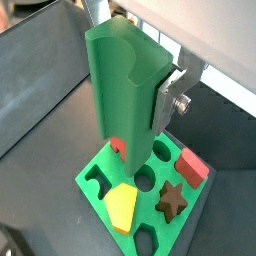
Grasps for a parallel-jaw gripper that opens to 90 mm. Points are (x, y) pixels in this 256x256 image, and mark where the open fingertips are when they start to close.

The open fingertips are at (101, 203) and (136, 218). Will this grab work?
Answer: Yes

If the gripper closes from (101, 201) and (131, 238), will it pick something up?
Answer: Yes

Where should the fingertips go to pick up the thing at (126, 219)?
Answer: [[100, 210], [141, 206]]

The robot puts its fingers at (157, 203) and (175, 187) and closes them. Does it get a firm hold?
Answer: No

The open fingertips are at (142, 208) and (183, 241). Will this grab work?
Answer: No

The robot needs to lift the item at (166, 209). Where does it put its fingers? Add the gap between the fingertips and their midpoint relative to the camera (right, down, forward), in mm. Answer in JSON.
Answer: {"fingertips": [[157, 183], [184, 219]], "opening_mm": 75, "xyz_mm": [97, 117, 332]}

